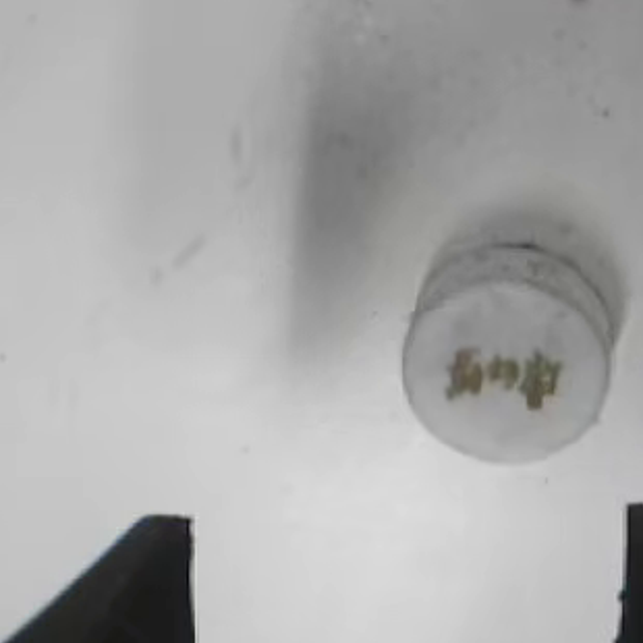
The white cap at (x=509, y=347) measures 2.7 centimetres across.
